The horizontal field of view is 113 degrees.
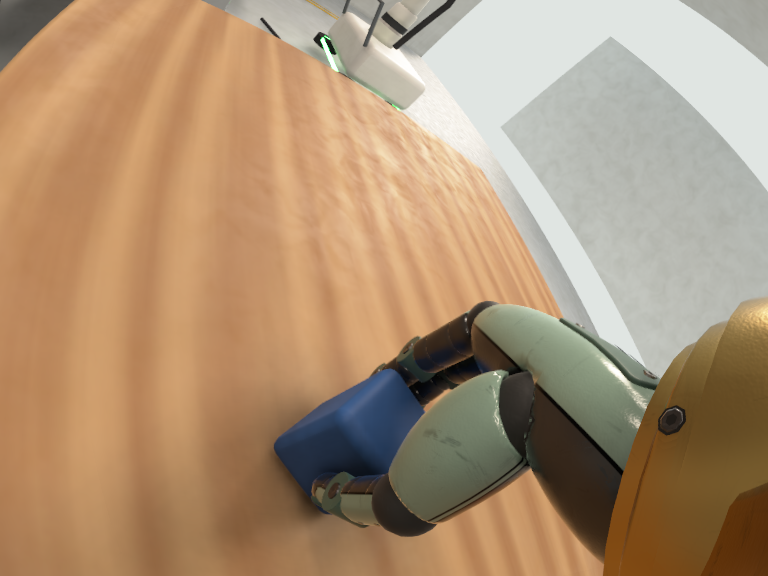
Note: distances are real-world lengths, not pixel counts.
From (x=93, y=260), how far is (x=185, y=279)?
44 millimetres

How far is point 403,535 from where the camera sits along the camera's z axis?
8.3cm

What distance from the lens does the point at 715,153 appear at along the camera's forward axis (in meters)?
5.70

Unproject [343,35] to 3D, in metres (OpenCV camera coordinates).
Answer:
(-0.297, -1.849, 2.440)

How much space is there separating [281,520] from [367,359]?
0.10 m

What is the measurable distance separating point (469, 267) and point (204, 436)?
31.7 cm

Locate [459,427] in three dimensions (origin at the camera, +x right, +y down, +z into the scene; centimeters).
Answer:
(1.5, 2.8, 7.4)

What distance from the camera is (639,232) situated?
688.1 cm

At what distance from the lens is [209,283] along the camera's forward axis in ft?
0.56

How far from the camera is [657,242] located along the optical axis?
657.0cm

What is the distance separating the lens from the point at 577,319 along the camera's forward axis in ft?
12.41

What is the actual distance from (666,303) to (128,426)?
27.430 feet

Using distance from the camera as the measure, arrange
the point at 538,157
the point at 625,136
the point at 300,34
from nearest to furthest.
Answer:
the point at 300,34 < the point at 625,136 < the point at 538,157

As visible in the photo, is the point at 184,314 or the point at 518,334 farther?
the point at 184,314

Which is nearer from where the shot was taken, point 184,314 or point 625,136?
point 184,314

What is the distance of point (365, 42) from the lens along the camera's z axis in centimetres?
215.9

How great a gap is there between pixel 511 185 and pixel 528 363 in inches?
223.69

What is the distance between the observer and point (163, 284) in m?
0.15

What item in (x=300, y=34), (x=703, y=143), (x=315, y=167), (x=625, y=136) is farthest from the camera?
(x=625, y=136)

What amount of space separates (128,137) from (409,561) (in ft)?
0.87

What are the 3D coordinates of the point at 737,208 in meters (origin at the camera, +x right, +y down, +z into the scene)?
(6.939, -1.560, 5.333)

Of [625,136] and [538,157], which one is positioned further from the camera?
[538,157]

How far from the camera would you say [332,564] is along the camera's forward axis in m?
0.13
